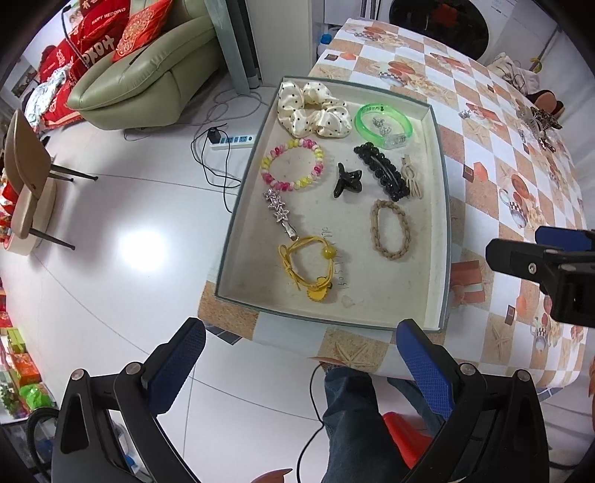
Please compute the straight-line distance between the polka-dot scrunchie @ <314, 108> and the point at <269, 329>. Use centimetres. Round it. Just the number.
27
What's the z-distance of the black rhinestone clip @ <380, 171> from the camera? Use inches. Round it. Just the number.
9
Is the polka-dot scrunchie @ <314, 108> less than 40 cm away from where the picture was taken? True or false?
true
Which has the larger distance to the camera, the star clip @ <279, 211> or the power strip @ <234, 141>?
power strip
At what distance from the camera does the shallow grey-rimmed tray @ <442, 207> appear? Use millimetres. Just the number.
209
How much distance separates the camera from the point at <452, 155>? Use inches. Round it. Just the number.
10
